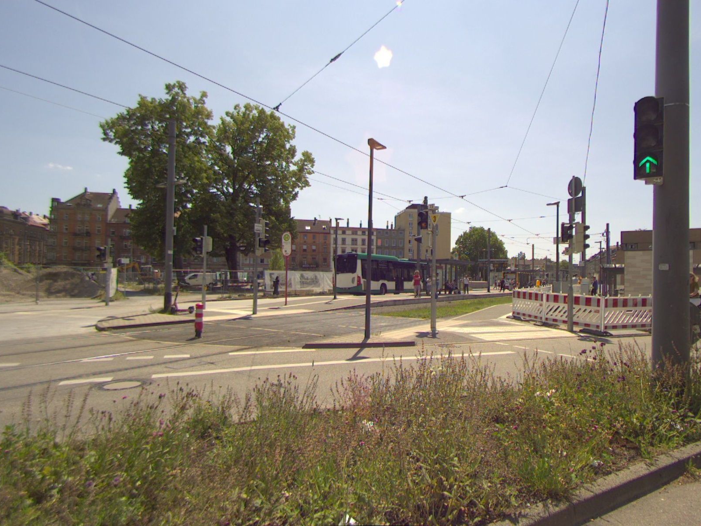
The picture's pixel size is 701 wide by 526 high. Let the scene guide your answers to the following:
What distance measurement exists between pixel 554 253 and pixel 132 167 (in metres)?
39.7

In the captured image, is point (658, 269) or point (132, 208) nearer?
point (658, 269)

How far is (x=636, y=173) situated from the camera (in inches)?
173

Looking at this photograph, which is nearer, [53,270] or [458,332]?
[458,332]

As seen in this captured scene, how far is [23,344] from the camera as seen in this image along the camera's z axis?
9.16 metres

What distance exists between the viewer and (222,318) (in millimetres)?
14704

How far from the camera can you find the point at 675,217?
14.1ft

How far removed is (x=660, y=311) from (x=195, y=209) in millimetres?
43391

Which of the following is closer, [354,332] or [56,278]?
[354,332]

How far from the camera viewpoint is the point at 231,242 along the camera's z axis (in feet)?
166

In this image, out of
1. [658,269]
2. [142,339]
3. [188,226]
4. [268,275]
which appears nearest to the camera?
[658,269]

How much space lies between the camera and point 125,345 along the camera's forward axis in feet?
30.2

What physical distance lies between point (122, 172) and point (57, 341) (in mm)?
42997

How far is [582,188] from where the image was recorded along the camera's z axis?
2627 cm

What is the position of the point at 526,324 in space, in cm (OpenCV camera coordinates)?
(559, 187, 1336)

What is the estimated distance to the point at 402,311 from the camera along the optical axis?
17607 millimetres

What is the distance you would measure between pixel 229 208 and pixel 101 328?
125 feet

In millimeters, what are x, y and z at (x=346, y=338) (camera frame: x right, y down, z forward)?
(-81, 1654, 9900)

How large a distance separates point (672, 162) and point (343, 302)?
1778cm

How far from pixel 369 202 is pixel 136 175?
3976 centimetres

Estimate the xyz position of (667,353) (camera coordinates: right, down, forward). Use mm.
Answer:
(3291, 908, 4260)

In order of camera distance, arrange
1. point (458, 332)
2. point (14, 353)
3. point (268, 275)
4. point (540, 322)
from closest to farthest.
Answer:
point (14, 353) < point (458, 332) < point (540, 322) < point (268, 275)

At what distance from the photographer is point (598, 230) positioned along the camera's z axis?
139 ft
